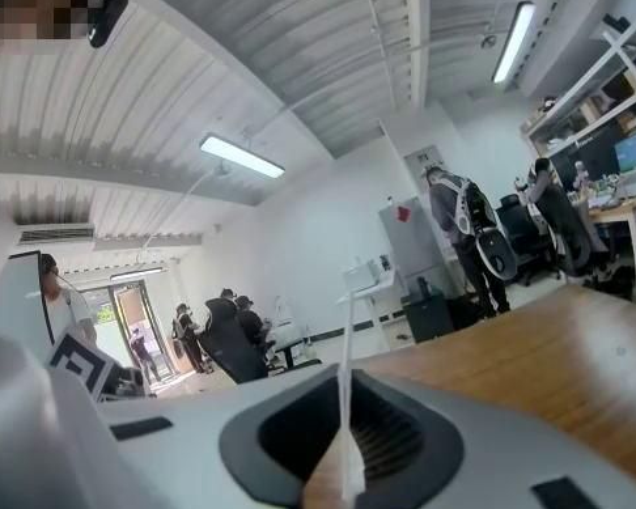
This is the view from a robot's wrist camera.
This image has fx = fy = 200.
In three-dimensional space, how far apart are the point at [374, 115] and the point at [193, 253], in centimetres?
484.1cm

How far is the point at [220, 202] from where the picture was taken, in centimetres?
307.9cm

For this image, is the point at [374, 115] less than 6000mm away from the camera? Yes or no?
yes

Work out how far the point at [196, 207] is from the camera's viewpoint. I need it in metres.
3.258m

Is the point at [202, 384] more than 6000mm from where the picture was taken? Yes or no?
no

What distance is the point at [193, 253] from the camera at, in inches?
180.2in

